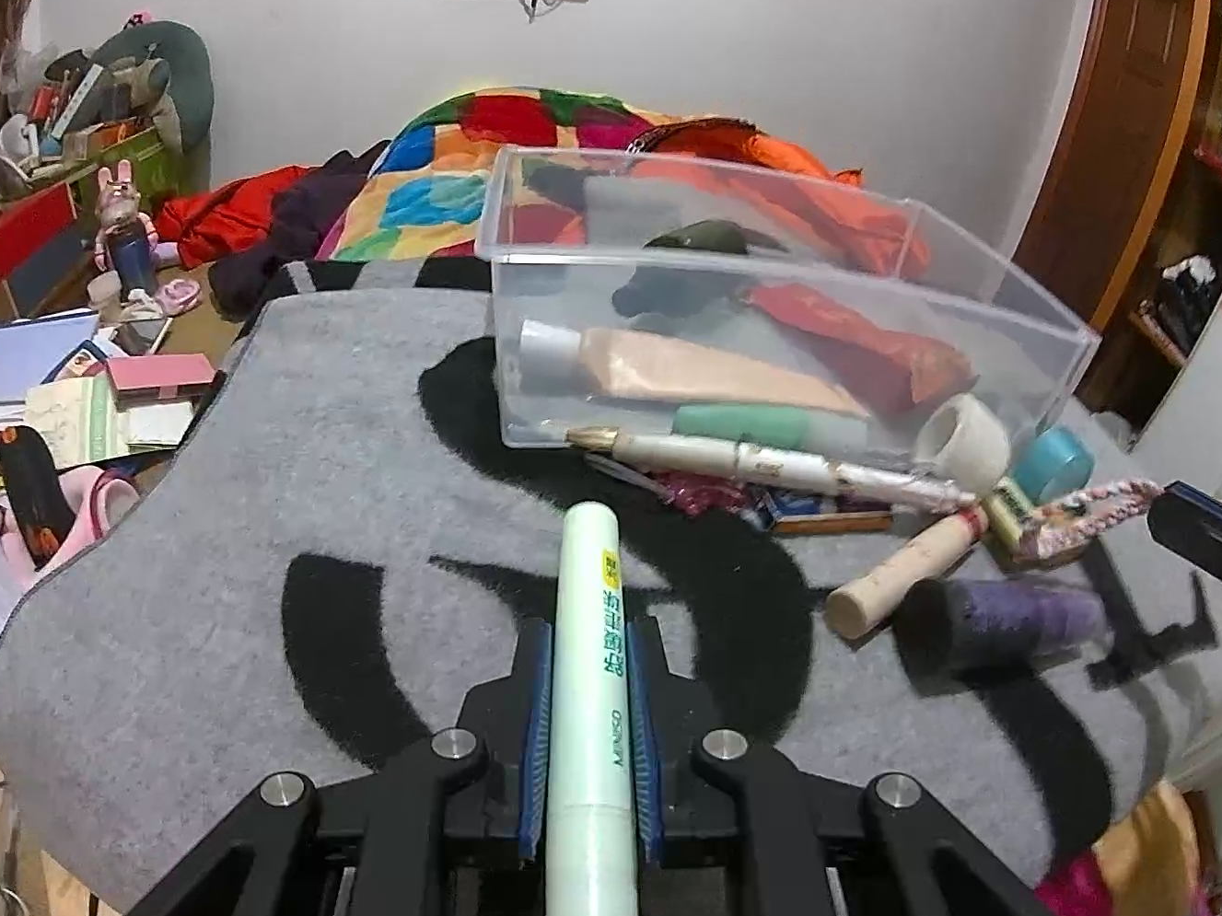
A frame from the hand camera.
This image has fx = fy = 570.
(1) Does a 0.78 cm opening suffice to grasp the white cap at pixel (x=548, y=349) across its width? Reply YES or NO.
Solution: NO
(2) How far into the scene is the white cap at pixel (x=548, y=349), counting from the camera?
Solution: About 16.7 cm
